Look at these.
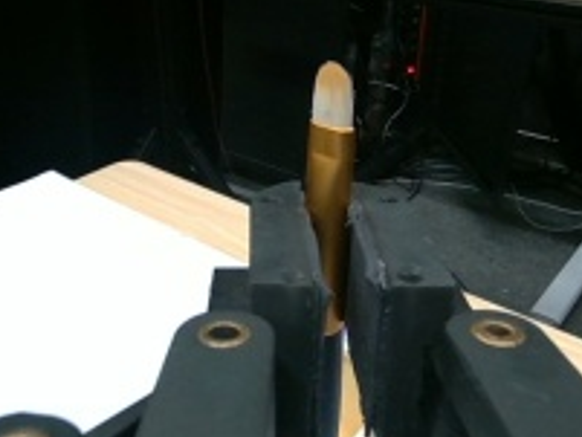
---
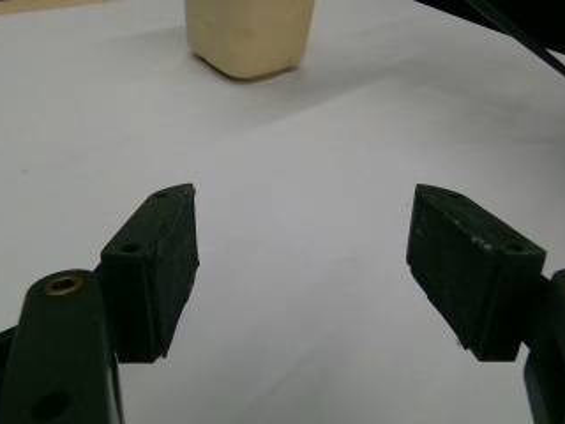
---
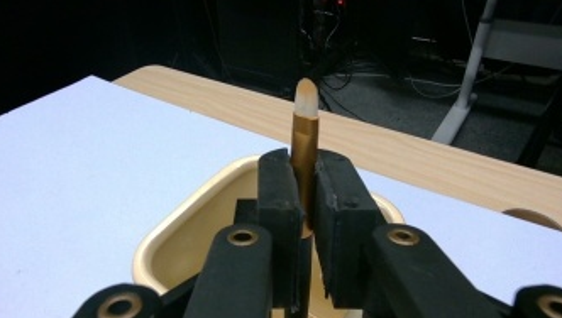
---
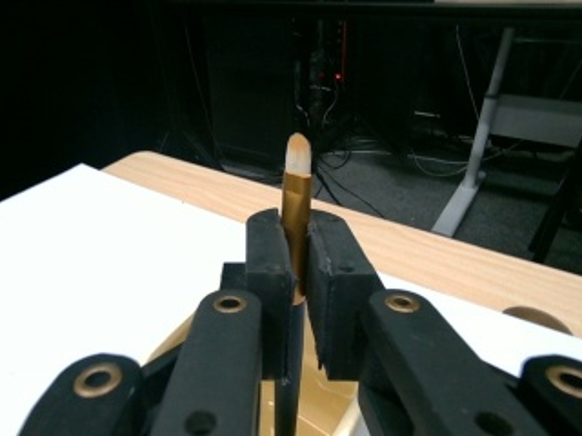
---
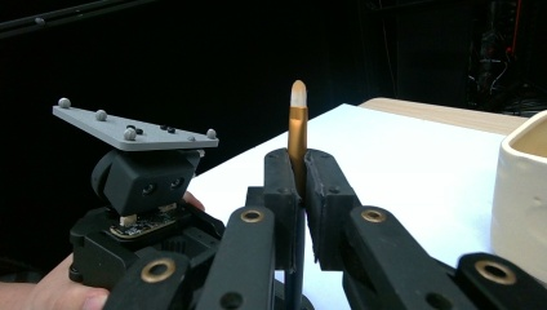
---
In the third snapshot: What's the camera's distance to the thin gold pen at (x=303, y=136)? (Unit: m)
Approx. 0.096 m.

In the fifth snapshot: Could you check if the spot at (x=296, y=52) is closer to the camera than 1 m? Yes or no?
No.

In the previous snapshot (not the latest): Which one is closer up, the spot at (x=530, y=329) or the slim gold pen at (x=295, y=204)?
The slim gold pen at (x=295, y=204).

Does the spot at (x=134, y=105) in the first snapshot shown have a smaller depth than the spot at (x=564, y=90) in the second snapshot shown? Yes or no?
No.

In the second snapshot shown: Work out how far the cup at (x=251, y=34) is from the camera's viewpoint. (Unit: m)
Approx. 0.274 m.

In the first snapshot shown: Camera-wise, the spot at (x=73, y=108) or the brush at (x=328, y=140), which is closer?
The brush at (x=328, y=140).

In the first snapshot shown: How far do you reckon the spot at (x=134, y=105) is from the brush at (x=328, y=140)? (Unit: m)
Approx. 1.654 m.

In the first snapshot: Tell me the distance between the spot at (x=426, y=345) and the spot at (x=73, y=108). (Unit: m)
Approx. 1.670 m.

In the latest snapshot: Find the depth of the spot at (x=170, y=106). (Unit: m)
Approx. 1.112 m.

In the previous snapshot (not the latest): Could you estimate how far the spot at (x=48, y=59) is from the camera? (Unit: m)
Approx. 1.172 m.

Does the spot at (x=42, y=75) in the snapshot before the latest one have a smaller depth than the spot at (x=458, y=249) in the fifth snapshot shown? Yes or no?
No.

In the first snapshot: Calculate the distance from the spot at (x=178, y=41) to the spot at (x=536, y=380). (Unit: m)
Approx. 1.557 m.

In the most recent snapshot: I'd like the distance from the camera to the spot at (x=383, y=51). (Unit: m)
Approx. 1.455 m.

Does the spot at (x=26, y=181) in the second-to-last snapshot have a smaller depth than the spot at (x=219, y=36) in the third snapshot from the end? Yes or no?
Yes.

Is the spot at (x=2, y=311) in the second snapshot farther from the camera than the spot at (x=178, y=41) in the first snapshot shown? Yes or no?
No.

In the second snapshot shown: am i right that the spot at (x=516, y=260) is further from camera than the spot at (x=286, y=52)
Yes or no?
No.

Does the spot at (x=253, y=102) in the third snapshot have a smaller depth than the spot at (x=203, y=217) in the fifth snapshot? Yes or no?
No.

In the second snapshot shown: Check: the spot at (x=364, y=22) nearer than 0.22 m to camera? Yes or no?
No.

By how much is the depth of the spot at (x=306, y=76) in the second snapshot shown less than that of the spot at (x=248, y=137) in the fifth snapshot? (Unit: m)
1.050 m.

